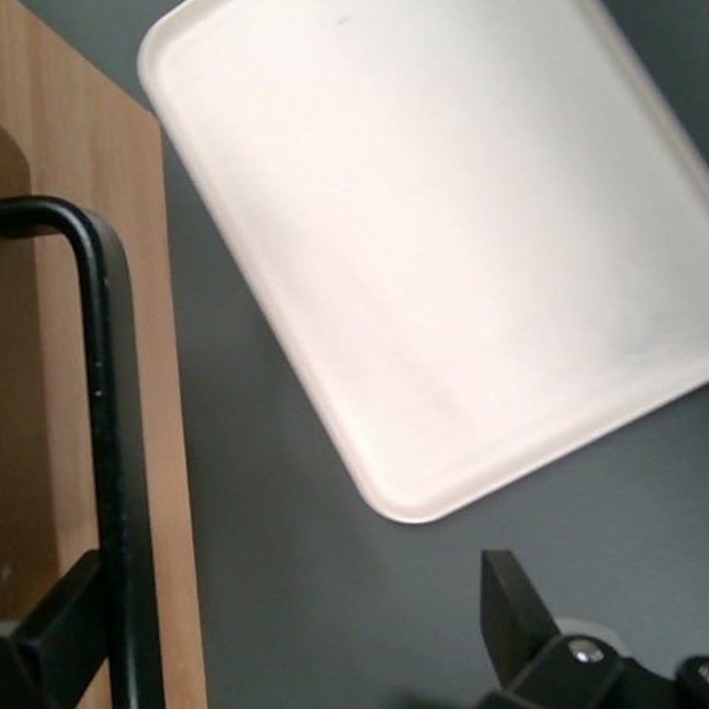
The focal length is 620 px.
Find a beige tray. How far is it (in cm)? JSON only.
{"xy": [453, 224], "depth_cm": 38.4}
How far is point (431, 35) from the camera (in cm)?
38.6
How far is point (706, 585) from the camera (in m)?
0.36
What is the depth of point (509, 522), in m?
0.38
